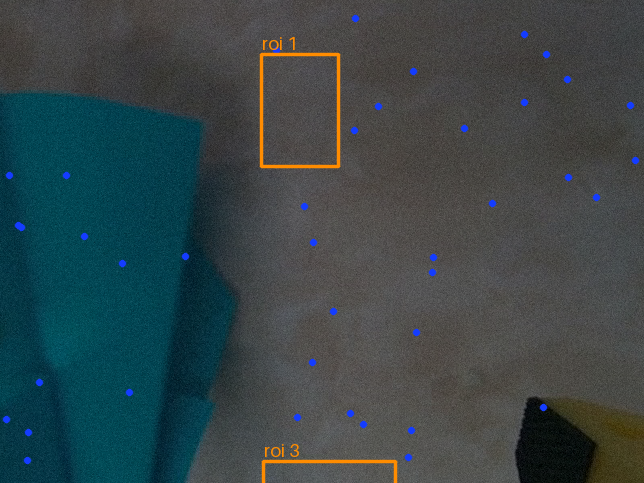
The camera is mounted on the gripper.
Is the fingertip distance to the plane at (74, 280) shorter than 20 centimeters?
yes
